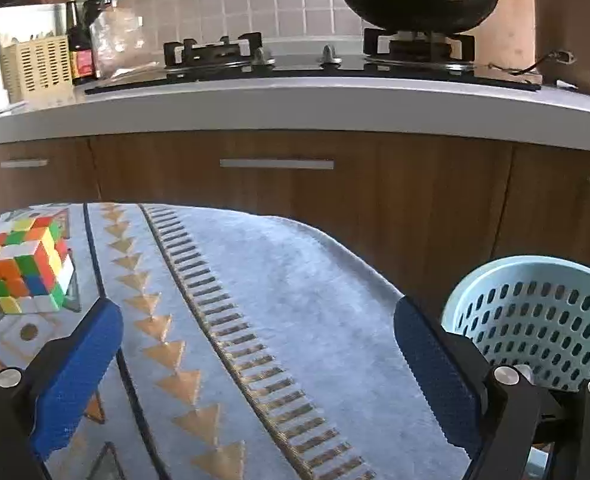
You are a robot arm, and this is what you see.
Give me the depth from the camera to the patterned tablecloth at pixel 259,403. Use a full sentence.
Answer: Looking through the camera, the patterned tablecloth at pixel 259,403 is about 186 millimeters away.
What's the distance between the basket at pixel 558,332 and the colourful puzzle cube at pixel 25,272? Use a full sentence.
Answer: The distance from the basket at pixel 558,332 to the colourful puzzle cube at pixel 25,272 is 561 millimeters.
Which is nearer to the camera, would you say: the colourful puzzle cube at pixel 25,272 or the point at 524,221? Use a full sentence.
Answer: Between the colourful puzzle cube at pixel 25,272 and the point at 524,221, the one closer to the camera is the colourful puzzle cube at pixel 25,272.
